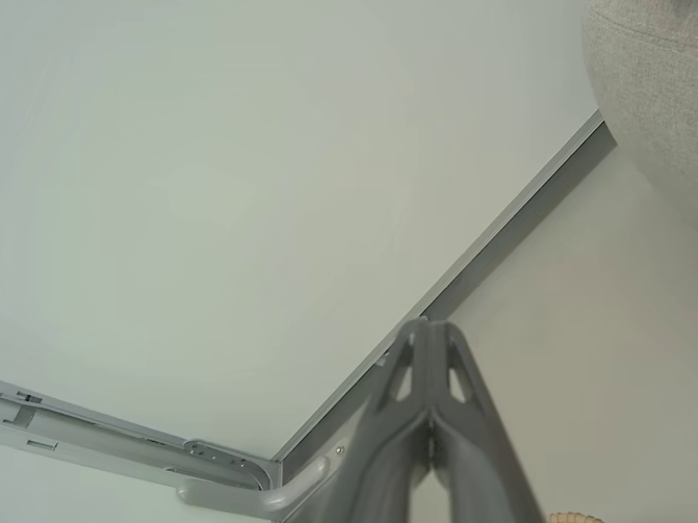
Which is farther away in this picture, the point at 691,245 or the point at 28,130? point at 28,130
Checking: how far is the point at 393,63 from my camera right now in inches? 24.2
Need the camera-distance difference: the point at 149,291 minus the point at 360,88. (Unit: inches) 4.8
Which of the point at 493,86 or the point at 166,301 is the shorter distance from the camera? point at 493,86
